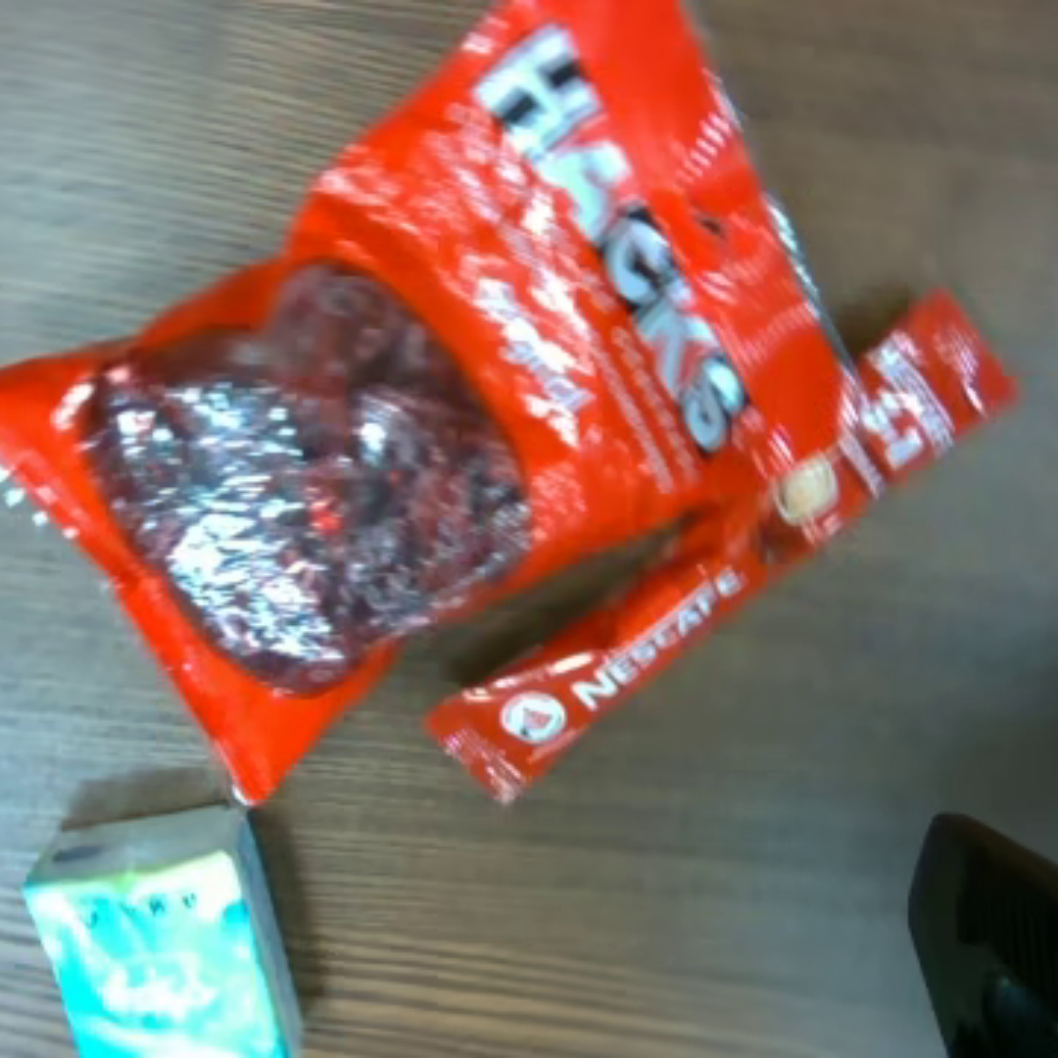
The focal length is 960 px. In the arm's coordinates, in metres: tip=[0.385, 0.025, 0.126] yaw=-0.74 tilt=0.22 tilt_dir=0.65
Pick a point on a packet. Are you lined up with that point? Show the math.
Packet: pixel (518, 371)
Spot straight below the gripper: (416, 583)
Gap right in the image ≈ 0.020 m
Gap up in the image ≈ 0.041 m
Image right, in the arm's axes = (cos(yaw), sin(yaw)) = (cos(-0.74), sin(-0.74)) = (0.738, -0.674)
Image up, in the arm's axes = (-sin(yaw), cos(yaw)) = (0.674, 0.738)
Move = gap right × image right + gap up × image up = 0.020 × (0.738, -0.674) + 0.041 × (0.674, 0.738) = (0.042, 0.017) m
Target = tip + move = (0.385, 0.025) + (0.042, 0.017) = (0.427, 0.042) m
Length of the move = √(0.042² + 0.017²) = 0.045 m
Lined up (within 0.02 m)? 0.045 ≥ 0.02, so no
